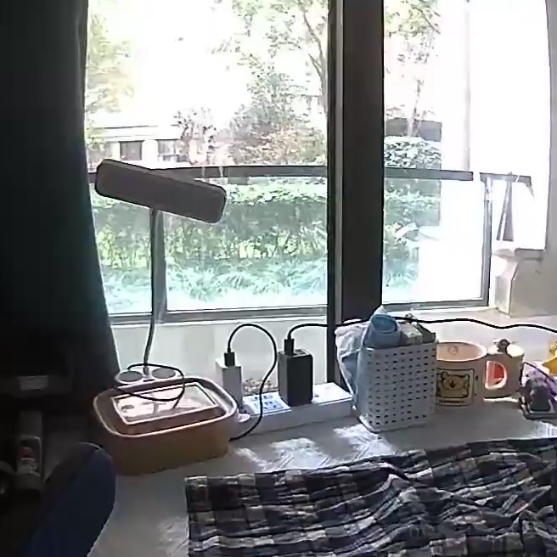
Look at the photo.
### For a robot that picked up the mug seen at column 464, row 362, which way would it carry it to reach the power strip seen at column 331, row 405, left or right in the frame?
left

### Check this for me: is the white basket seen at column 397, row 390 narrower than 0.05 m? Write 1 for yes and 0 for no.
0

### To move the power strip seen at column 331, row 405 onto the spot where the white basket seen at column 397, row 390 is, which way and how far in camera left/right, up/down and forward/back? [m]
0.085 m right, then 0.028 m up, then 0.041 m back

